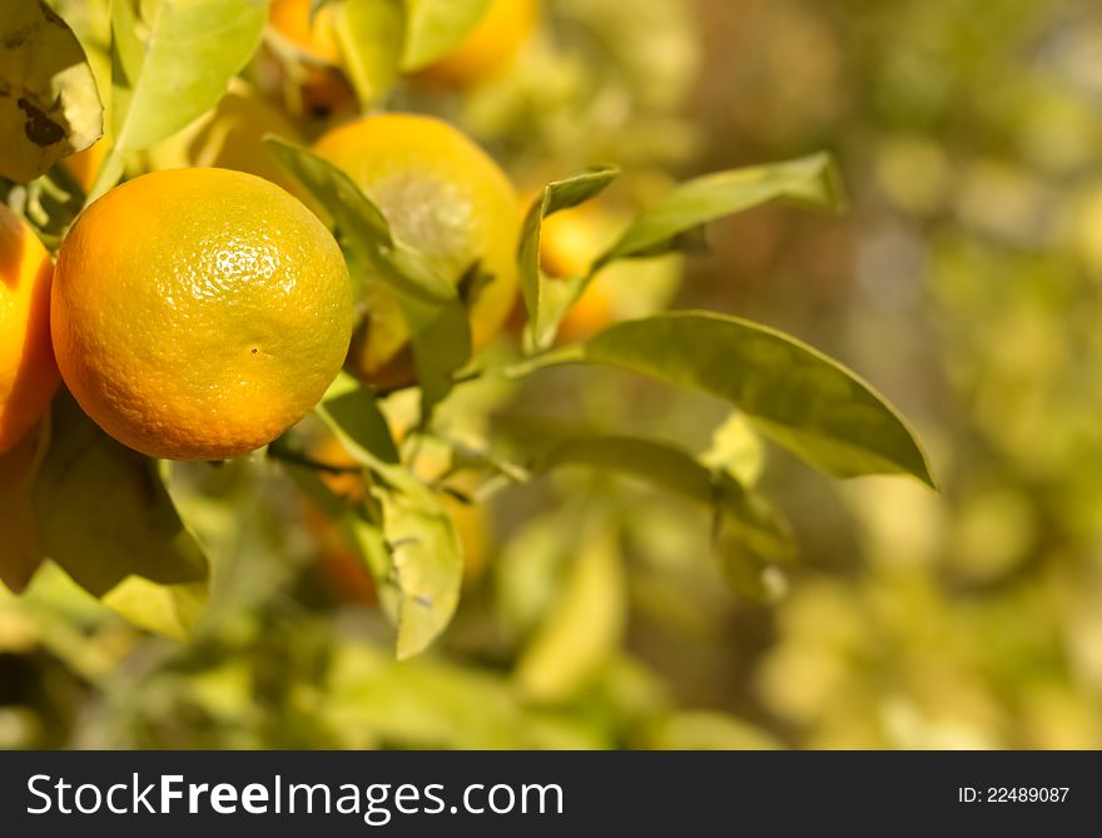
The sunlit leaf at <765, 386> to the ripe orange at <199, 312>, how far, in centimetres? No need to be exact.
Somewhere around 14 centimetres.

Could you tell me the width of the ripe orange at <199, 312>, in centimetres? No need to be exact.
Roughly 6 centimetres.

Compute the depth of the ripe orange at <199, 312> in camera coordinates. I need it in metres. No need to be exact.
0.42 metres, roughly.

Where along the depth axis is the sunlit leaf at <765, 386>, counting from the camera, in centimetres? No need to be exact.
Roughly 48 centimetres from the viewpoint.

